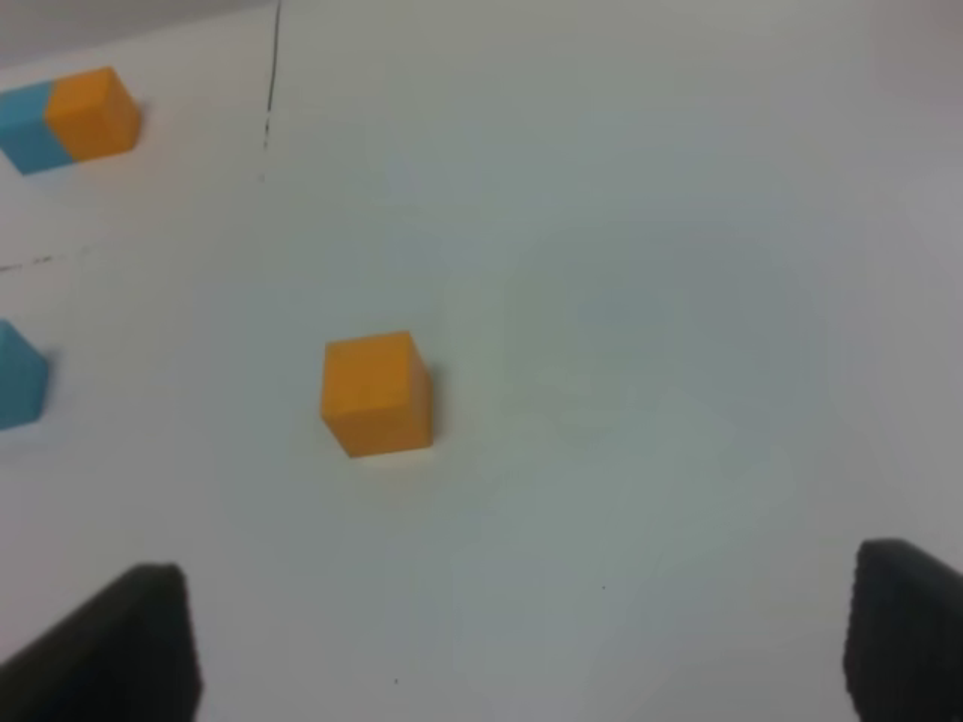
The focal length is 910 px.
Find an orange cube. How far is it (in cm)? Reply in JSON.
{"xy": [376, 390], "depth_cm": 34.7}
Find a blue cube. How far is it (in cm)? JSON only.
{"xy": [21, 364], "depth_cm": 40.8}
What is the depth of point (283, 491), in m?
0.369
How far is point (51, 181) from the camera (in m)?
0.511
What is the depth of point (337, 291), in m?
0.430
